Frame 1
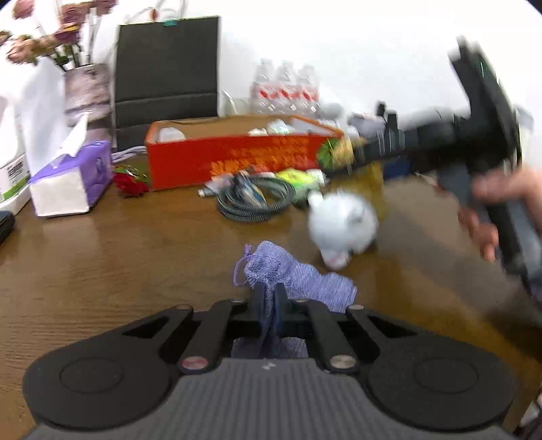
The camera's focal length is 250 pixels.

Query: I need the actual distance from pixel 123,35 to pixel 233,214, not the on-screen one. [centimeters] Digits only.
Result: 53.1
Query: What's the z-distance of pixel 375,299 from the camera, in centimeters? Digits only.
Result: 18.9
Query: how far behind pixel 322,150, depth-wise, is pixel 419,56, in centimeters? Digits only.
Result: 31.1
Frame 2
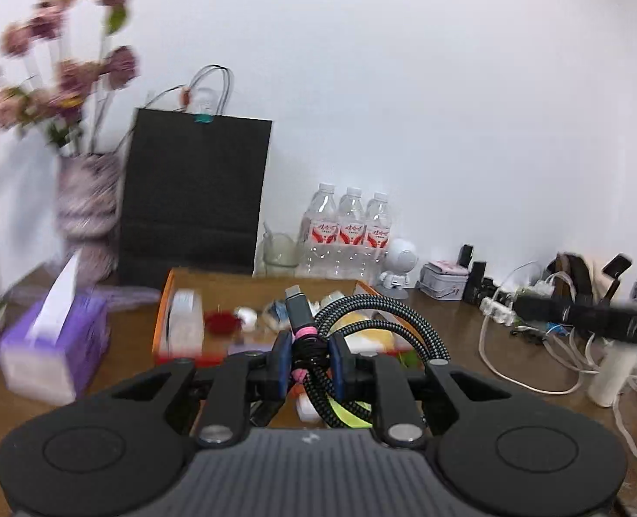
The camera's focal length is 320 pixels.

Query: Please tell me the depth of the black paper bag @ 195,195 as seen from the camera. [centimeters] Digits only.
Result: 52.3
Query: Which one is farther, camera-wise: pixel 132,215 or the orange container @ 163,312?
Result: pixel 132,215
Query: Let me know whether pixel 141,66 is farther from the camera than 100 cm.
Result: no
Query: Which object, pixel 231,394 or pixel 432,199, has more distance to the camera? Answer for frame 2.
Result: pixel 432,199
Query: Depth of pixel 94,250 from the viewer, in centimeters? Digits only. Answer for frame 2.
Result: 50.3
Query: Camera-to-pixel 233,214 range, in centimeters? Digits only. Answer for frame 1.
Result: 28.0
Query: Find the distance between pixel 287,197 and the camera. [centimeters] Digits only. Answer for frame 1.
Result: 29.0
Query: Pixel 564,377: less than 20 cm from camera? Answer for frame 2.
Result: no
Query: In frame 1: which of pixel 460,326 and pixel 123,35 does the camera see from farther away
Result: pixel 123,35
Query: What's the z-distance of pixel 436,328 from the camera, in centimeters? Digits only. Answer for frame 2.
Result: 61.4
